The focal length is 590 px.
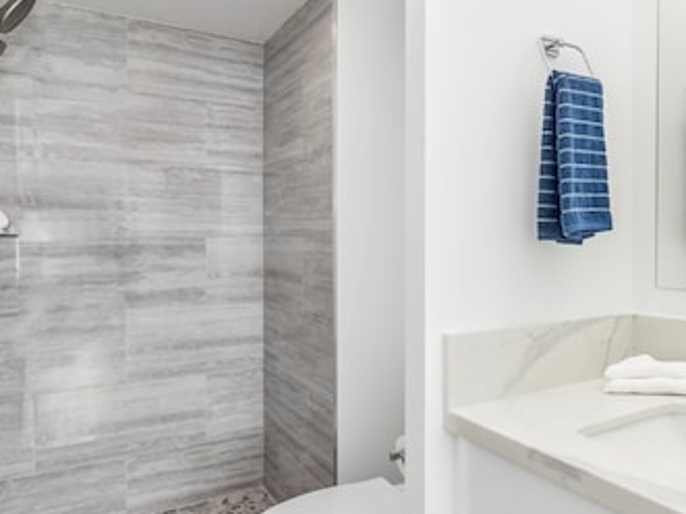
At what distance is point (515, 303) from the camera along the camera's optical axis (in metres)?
1.22

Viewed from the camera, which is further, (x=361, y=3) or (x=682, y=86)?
(x=361, y=3)

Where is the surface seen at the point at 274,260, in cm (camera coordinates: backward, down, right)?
(-280, 2, -28)

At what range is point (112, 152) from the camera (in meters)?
2.72

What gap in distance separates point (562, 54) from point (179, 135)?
1.91 m

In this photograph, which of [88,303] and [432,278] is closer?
[432,278]

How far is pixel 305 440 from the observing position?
7.99 feet

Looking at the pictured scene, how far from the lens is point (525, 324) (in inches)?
48.3

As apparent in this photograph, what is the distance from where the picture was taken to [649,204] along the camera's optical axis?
4.41 feet

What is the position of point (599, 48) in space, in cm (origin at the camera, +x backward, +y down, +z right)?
(-134, -49, 61)

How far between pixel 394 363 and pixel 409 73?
136cm

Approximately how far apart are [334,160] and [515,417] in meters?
1.39

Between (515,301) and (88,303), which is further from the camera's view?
(88,303)

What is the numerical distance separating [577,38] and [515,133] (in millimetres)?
298

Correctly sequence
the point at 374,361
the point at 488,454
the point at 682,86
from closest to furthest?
1. the point at 488,454
2. the point at 682,86
3. the point at 374,361

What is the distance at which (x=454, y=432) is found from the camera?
113 cm

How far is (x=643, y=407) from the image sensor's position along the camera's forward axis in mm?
1068

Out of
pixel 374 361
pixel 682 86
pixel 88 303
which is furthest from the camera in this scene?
pixel 88 303

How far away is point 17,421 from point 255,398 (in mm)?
898

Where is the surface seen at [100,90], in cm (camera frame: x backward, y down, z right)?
(-272, -66, -94)

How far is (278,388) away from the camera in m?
2.75

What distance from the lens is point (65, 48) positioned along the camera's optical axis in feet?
8.79

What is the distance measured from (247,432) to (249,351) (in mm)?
380
